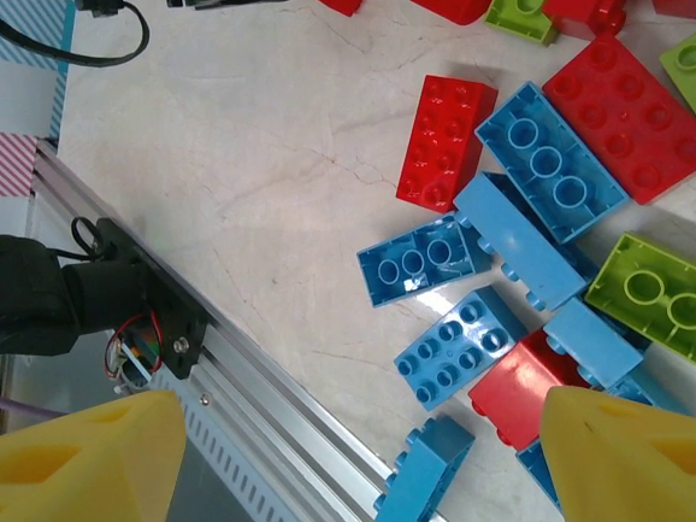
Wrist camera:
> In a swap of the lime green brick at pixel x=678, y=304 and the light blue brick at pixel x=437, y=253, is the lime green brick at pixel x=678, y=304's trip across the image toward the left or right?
left
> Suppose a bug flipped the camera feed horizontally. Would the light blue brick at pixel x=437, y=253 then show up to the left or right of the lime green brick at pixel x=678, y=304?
right
